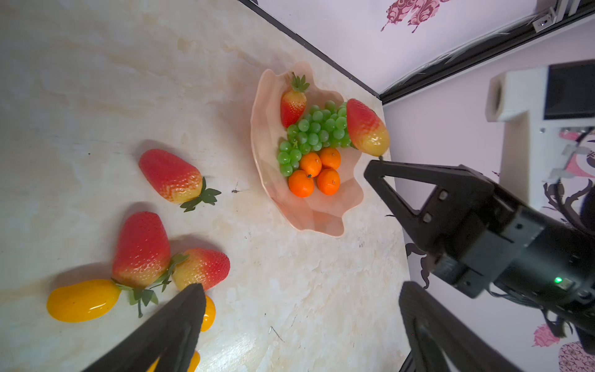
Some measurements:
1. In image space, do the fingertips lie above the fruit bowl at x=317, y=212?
no
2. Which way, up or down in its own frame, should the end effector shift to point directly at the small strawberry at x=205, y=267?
down
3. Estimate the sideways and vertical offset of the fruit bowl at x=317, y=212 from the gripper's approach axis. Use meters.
0.029 m to the right / 0.110 m down
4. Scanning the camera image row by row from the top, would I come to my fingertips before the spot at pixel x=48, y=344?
yes
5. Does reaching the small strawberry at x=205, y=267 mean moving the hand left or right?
left
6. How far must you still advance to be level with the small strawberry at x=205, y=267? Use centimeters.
about 8.4 cm
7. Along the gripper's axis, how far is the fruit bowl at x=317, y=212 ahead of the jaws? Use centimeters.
about 21.6 cm
